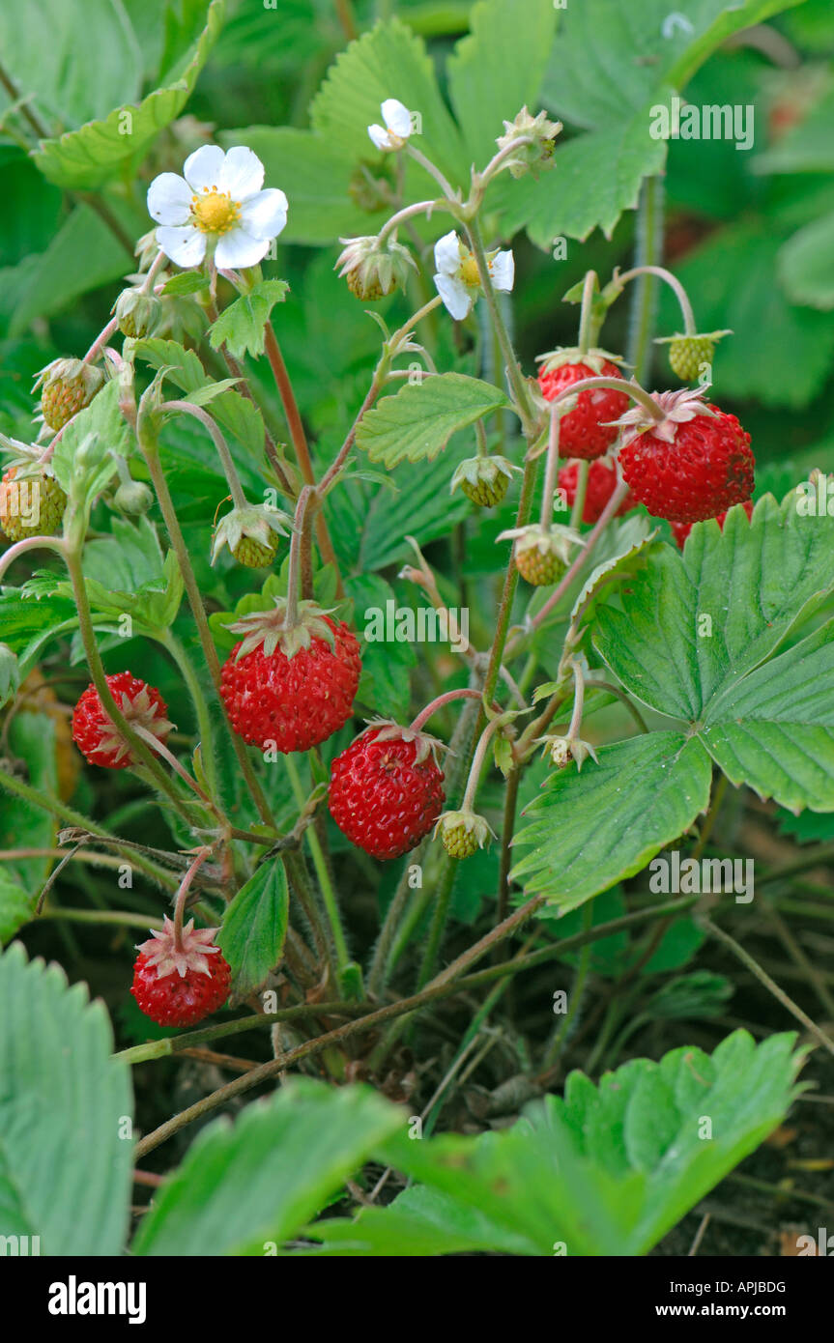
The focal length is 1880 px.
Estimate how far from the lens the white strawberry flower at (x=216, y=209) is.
About 22.0 cm
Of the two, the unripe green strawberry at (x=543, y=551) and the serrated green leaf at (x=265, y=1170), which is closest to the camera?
The serrated green leaf
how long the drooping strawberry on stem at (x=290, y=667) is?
About 3.1 cm
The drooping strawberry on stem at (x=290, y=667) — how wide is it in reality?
About 1.6 cm
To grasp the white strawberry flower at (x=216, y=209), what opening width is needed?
About 1.6 cm
